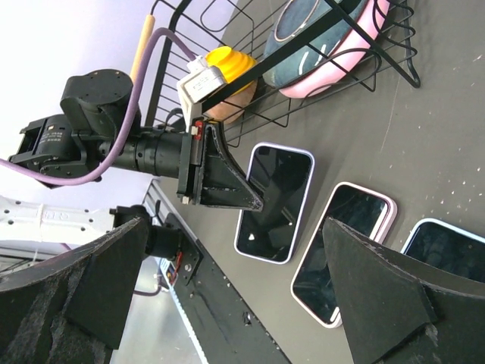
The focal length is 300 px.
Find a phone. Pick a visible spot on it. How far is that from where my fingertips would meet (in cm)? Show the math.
Where the fingertips would meet: at (234, 224), depth ≈ 14.9 cm
Phone: at (280, 171), depth ≈ 36.6 cm
Forward = object depth - fingertip depth = 36.6 - 14.9 = 21.7 cm
Right of the fingertips ≈ 5.1 cm
Down from the fingertips ≈ -3.7 cm
Total distance = √(forward² + right² + down²) = √(21.7² + 5.1² + (-3.7)²) = 22.6 cm
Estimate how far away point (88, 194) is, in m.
0.81
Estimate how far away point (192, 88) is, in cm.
31.8
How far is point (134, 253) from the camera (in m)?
0.13
